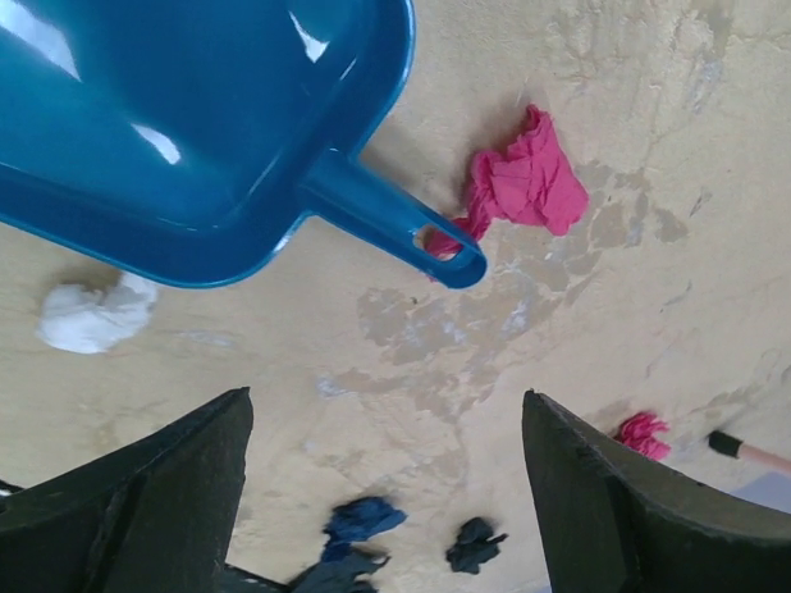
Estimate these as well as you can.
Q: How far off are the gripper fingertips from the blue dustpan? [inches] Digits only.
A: 4.2
